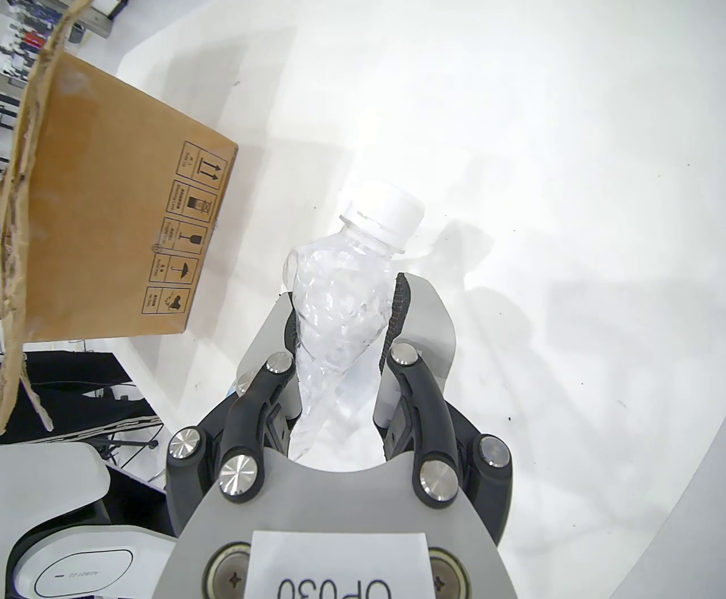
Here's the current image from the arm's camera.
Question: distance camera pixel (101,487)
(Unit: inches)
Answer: 18 inches.

